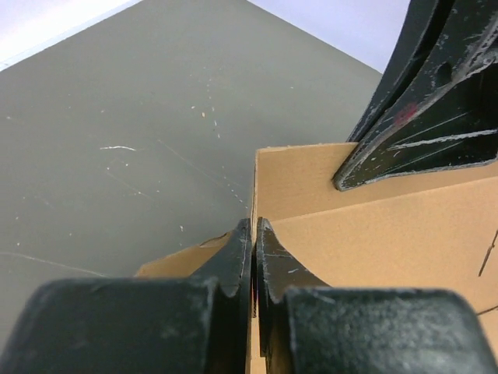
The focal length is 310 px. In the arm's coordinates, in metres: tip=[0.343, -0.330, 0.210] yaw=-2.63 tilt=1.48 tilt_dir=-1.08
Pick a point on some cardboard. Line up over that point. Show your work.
Cardboard: pixel (421, 230)
Spot straight below the gripper: (221, 313)
Offset right in the picture ≈ 0.142 m
Offset up in the picture ≈ 0.038 m
Picture right, in the arm's axes = (cos(yaw), sin(yaw)) = (cos(-2.63), sin(-2.63)) = (-0.872, -0.490)
Picture up, in the arm's axes = (-sin(yaw), cos(yaw)) = (0.490, -0.872)
Move = offset right * picture right + offset up * picture up = 0.142 * (-0.872, -0.490) + 0.038 * (0.490, -0.872) = (-0.105, -0.103) m
Goal = tip + move = (0.343, -0.330) + (-0.105, -0.103) = (0.238, -0.433) m
Length of the move = sqrt((-0.105)^2 + (-0.103)^2) = 0.147 m
Lined up before the move (within 0.02 m)? 0.147 >= 0.02, so no
